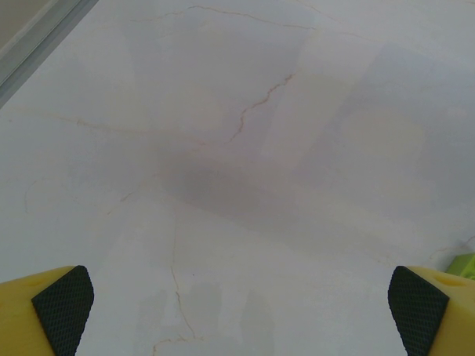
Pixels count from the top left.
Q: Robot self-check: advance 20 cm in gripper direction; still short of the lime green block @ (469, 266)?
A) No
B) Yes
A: A
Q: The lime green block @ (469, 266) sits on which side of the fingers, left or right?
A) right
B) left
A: A
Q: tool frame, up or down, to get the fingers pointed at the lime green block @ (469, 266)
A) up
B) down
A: B
